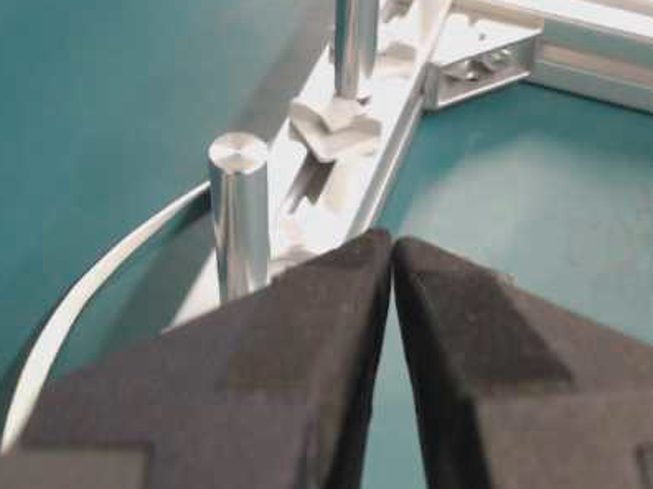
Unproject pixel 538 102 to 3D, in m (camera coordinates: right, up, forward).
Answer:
(0.070, 0.047, 0.341)

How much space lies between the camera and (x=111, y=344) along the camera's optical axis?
0.469 feet

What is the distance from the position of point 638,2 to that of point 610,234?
0.081 metres

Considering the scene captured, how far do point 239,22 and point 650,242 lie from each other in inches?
6.21

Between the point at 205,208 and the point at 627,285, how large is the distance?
0.179 meters

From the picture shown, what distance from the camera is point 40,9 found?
361mm

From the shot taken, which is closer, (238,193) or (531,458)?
(531,458)

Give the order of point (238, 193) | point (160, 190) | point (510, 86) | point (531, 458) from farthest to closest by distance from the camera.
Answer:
1. point (510, 86)
2. point (160, 190)
3. point (238, 193)
4. point (531, 458)

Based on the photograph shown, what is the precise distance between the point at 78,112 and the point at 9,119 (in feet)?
0.068

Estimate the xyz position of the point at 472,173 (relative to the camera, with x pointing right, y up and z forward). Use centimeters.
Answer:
(4.4, 2.2, 31.8)

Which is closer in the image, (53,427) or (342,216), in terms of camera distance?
(53,427)

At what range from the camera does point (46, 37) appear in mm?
352

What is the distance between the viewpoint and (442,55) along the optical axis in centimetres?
31.9

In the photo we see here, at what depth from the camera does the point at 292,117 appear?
29.1 cm

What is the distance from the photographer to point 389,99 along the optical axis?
0.301 m

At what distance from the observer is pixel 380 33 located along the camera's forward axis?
309 millimetres

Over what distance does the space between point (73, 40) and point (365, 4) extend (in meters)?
0.121

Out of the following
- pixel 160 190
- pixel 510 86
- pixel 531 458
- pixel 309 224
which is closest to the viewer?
pixel 531 458

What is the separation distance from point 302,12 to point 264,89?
1.73 inches

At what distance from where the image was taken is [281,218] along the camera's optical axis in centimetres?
27.1

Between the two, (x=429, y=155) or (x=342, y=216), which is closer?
(x=342, y=216)

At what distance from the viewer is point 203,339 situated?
8.0 centimetres

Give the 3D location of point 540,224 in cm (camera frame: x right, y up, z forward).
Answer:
(6.3, 0.6, 30.6)
